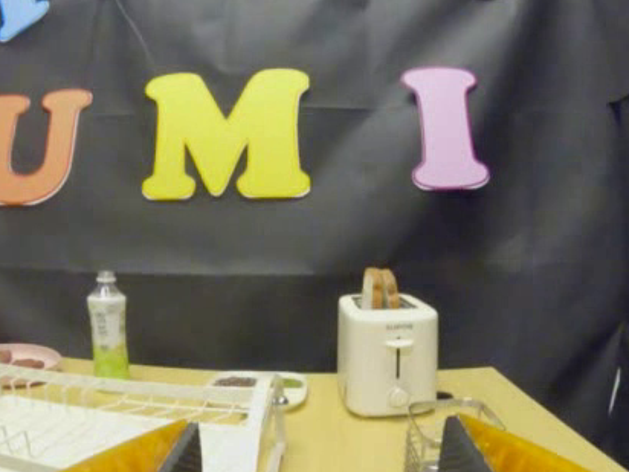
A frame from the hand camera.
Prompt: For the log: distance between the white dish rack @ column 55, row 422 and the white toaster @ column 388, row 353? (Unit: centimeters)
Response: Roughly 44.5 cm.

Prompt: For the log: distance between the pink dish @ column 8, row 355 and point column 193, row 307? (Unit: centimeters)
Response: Roughly 39.5 cm.

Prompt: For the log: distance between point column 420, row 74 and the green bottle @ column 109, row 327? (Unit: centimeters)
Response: Roughly 85.4 cm.

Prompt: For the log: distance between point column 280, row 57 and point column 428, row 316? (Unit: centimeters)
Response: Roughly 71.8 cm.

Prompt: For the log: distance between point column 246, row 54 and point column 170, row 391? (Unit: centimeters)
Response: Roughly 80.6 cm.

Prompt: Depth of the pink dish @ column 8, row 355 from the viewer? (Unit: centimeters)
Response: Roughly 77.3 cm.

